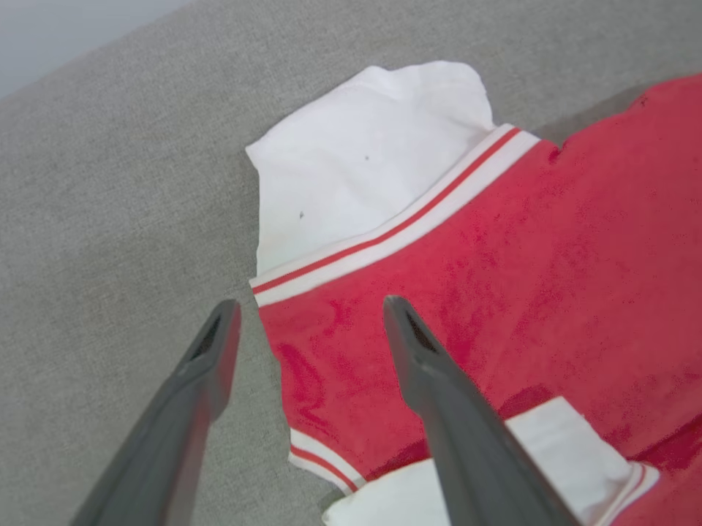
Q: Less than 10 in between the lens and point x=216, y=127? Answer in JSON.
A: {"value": true}
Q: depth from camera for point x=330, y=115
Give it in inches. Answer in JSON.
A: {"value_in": 7.6}
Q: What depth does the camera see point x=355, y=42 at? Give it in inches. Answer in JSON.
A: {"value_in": 8.6}
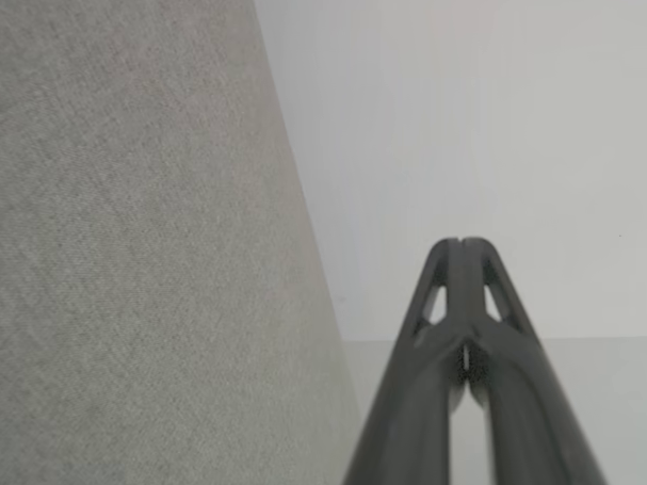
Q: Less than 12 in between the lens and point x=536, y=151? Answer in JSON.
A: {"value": false}
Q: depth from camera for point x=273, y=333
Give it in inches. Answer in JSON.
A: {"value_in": 15.2}
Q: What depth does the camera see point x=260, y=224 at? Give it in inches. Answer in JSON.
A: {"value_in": 14.6}
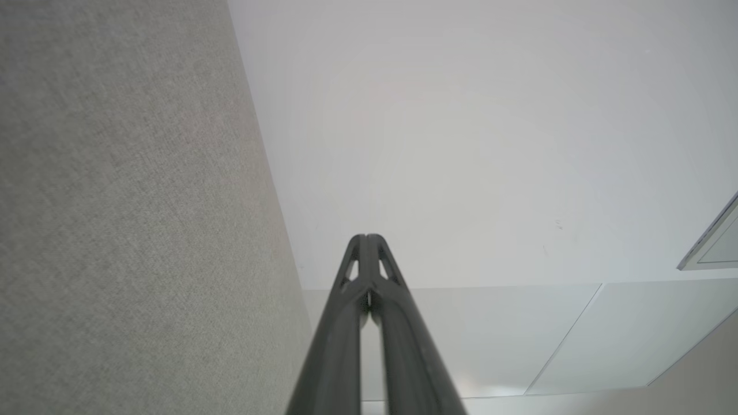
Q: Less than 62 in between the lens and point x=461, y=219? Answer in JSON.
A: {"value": true}
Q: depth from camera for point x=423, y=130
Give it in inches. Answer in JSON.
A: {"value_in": 21.2}
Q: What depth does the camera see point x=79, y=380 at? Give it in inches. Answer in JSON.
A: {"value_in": 5.3}
